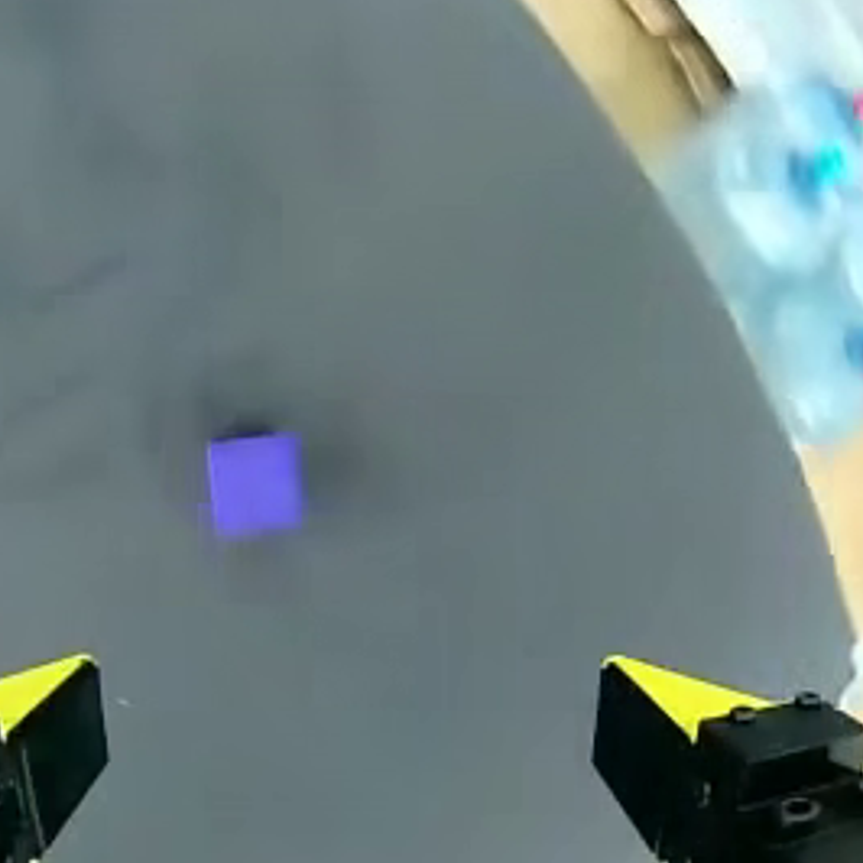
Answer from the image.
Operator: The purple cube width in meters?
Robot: 0.031
